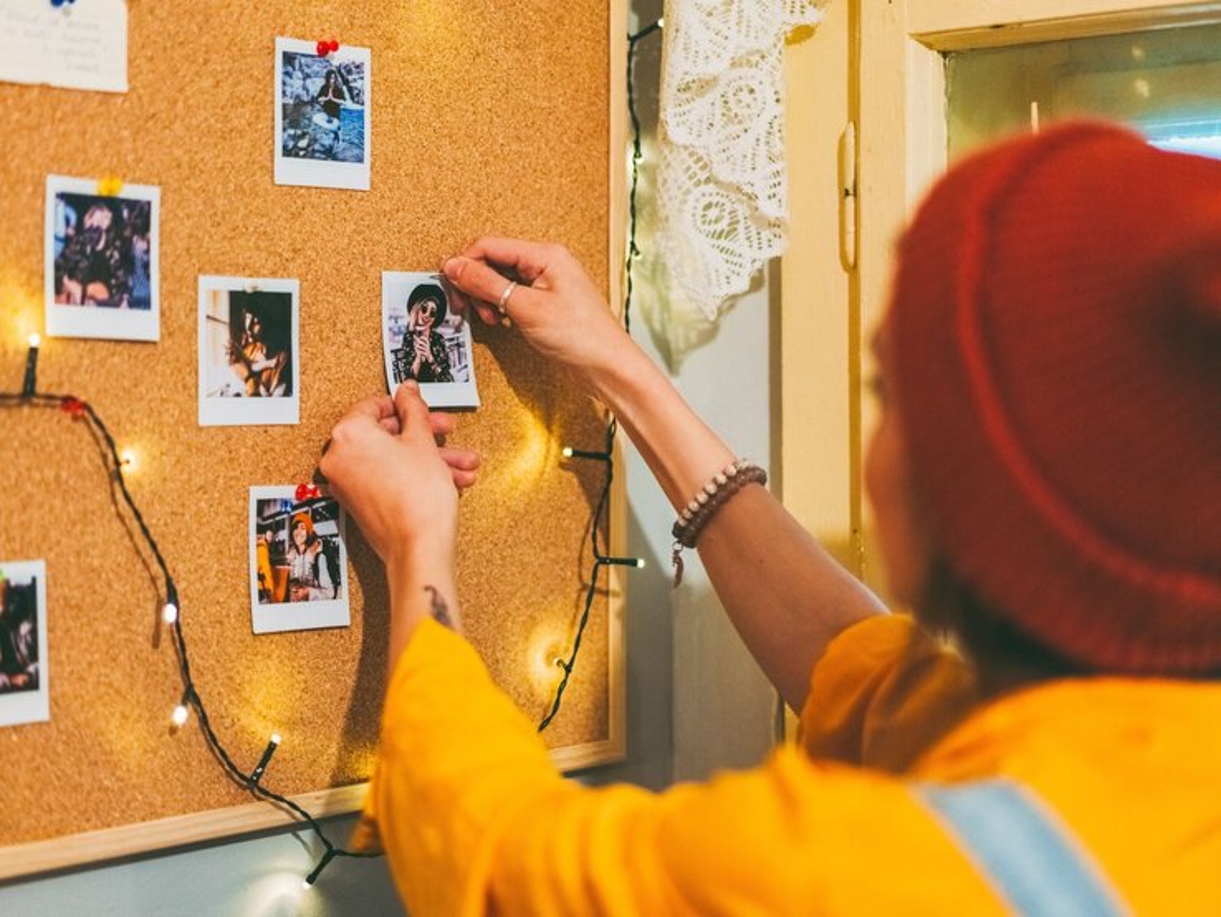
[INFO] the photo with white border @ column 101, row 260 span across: 58 mm
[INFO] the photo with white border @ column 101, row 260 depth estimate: 873 mm
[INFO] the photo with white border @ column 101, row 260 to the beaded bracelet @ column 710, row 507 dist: 347 mm
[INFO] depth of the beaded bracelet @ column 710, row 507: 964 mm
